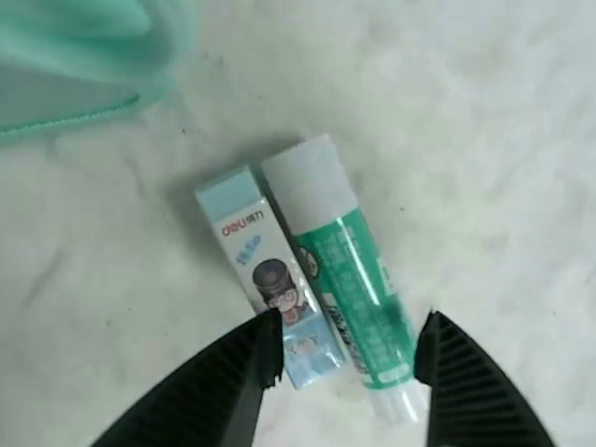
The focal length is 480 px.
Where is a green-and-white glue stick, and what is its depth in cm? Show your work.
Location: (305, 175)
Endpoints: (294, 147), (410, 420)
Span in the image = sqrt((410 - 294)^2 + (420 - 147)^2) = 297 px
Real span ≈ 9.5 cm
Distance = focal length * real span / span in the image = 480 * 9.5 / 297 = 15.4 cm
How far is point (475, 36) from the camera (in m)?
0.152
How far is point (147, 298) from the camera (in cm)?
15.8
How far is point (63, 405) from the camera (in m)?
0.161
